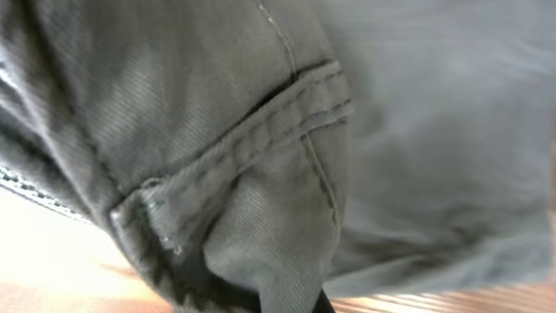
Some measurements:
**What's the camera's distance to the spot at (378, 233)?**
31.5 centimetres or so.

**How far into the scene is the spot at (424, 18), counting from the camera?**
It's about 25.6 centimetres away.

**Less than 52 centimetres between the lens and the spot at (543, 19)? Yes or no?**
yes

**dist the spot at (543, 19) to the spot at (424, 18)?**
Estimated: 10.0 centimetres.

